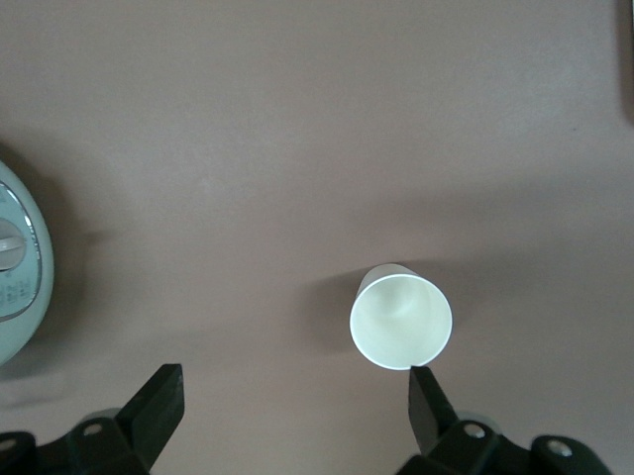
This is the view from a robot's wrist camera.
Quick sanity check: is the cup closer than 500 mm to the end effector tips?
yes
